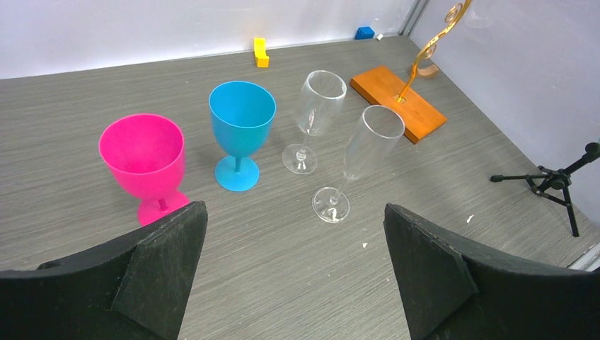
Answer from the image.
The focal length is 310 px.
1. To narrow the gap between the blue goblet located at column 243, row 105 and the pink goblet located at column 140, row 145 by nudging only the pink goblet located at column 140, row 145, which side of the pink goblet located at column 140, row 145 do you touch, left or right, in the camera's view?
Left
2. In the camera view, does sliding the pink goblet located at column 140, row 145 away from the blue goblet located at column 243, row 105 mean moving it right or left?
Left
